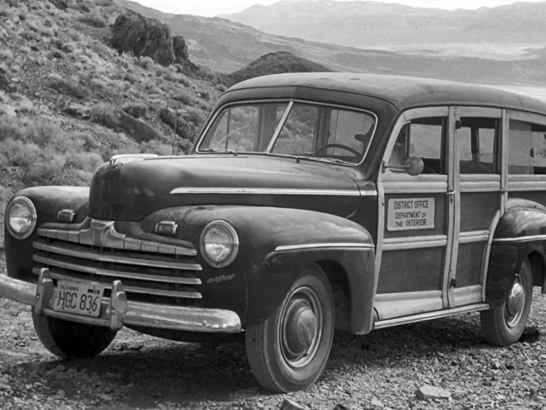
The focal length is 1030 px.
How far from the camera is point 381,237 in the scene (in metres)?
6.84

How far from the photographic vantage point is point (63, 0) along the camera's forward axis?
48485 mm

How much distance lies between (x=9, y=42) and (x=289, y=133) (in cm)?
3023

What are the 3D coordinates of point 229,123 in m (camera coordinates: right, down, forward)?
(-0.32, -0.61, 7.75)

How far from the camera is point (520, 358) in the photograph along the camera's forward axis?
7971 mm

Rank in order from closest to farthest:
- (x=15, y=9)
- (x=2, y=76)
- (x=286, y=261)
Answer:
(x=286, y=261)
(x=2, y=76)
(x=15, y=9)

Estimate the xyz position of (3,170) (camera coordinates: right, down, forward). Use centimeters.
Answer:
(-498, -65, 1921)

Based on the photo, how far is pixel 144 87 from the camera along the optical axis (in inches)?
1485

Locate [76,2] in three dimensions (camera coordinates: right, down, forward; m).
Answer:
(-9.35, -9.59, 49.32)

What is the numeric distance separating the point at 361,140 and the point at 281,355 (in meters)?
1.77

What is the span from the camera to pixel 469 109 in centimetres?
785

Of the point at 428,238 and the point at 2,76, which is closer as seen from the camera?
the point at 428,238

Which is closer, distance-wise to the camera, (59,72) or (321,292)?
(321,292)

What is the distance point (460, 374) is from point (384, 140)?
174cm

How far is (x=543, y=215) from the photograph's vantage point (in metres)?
8.62

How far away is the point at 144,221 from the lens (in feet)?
19.4

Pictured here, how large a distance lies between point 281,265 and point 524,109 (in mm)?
3659

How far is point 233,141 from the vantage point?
7.64 meters

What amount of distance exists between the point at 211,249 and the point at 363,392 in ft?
4.92

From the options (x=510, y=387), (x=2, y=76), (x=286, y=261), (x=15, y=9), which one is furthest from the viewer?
(x=15, y=9)

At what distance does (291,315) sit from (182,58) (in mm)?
42063

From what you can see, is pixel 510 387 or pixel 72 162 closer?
pixel 510 387

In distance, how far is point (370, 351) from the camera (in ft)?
25.3
